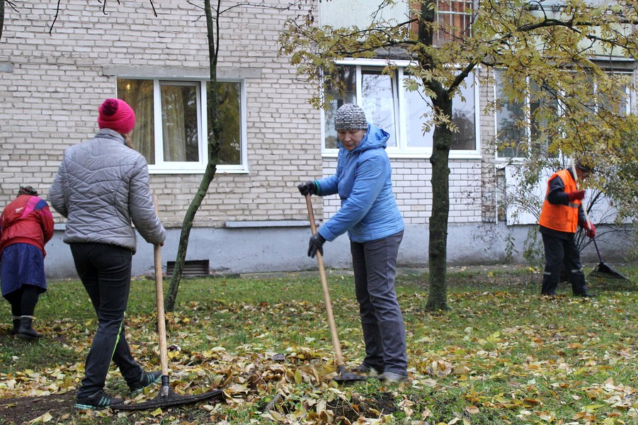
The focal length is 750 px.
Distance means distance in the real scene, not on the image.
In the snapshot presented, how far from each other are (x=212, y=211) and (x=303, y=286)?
8.87 ft

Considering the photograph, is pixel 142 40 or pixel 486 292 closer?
pixel 486 292

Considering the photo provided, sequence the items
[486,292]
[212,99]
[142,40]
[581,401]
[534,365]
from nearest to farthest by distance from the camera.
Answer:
1. [581,401]
2. [534,365]
3. [212,99]
4. [486,292]
5. [142,40]

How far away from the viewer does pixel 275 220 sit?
13135mm

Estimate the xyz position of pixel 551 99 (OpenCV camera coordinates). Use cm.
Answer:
(274, -133, 879)

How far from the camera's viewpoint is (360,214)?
4828 millimetres

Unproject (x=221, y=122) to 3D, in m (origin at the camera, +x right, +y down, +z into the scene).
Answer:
(-1.69, -1.57, 13.06)

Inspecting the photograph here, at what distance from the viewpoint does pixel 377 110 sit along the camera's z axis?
1386 cm

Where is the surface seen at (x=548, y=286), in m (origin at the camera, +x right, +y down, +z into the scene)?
(3.05, 0.98, 9.88)

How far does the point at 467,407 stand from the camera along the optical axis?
4.43 metres

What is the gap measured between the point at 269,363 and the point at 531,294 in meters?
5.75

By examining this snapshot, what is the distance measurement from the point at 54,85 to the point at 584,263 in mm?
10229

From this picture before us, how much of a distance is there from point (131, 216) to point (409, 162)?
9.67 metres

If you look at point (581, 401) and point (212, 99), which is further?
point (212, 99)

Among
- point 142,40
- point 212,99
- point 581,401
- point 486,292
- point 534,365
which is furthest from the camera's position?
point 142,40

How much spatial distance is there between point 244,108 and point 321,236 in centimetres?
852

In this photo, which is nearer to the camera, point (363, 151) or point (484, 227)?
point (363, 151)

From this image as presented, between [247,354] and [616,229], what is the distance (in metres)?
8.59

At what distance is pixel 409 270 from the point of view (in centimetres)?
1313

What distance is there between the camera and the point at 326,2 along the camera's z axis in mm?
13351

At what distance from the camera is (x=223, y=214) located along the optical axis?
13.0 meters

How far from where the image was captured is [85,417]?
4.39m

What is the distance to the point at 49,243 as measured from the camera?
12.0 m
